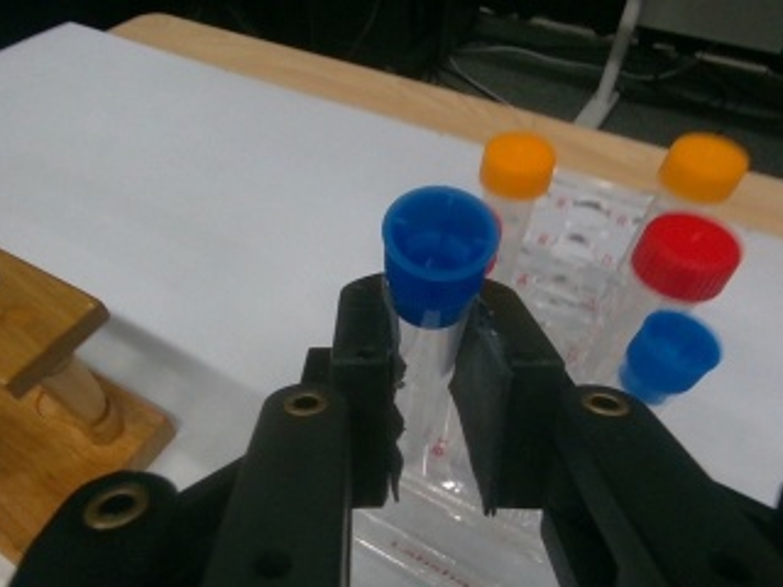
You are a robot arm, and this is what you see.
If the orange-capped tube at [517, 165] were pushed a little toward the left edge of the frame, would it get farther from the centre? no
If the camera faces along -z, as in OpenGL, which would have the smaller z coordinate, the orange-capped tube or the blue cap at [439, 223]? the orange-capped tube
